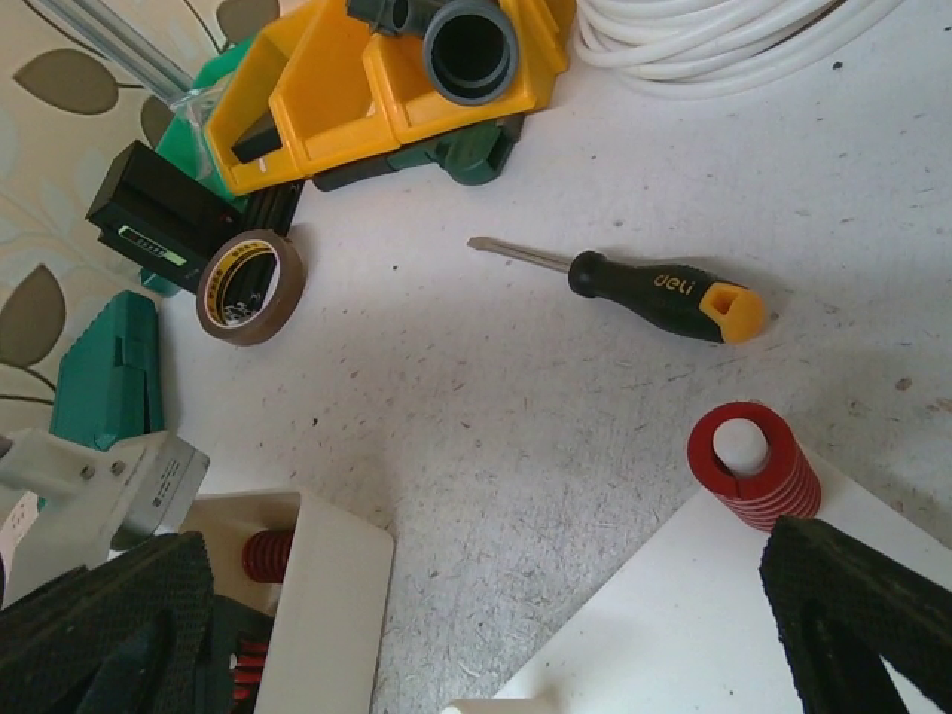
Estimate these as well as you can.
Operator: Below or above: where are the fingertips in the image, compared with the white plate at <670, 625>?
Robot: Above
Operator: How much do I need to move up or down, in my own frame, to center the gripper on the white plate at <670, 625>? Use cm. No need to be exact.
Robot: Down by 12 cm
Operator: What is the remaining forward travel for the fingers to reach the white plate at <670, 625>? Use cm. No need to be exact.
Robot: ~8 cm
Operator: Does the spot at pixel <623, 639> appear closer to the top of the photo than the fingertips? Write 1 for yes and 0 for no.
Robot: 0
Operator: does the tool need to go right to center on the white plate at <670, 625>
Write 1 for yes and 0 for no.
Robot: 1
